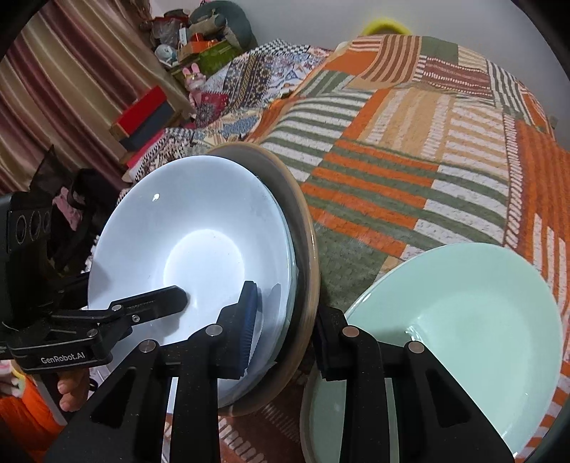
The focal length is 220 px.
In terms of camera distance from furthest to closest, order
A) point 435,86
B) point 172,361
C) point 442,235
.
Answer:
point 435,86 → point 442,235 → point 172,361

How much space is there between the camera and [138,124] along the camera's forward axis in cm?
71.1

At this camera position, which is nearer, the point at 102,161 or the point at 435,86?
the point at 435,86

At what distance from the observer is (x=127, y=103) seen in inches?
41.79

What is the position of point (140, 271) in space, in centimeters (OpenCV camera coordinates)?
(-10.8, 2.7, 14.6)

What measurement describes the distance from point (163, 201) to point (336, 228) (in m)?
0.14

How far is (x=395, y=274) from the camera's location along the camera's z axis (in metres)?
0.11

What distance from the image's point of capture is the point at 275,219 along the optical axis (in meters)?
0.10

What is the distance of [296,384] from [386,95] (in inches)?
13.75

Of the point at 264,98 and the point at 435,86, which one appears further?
the point at 264,98

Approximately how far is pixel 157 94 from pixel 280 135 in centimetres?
88.0

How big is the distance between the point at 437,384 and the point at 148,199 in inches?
7.42

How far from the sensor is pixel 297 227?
0.10 metres

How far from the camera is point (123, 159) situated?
0.83 metres

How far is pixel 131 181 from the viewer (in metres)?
0.65

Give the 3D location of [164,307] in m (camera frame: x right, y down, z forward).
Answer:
(-0.075, 0.046, 0.126)

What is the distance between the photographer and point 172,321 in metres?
0.14

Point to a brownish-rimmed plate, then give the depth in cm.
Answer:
(306, 249), 9.3 cm
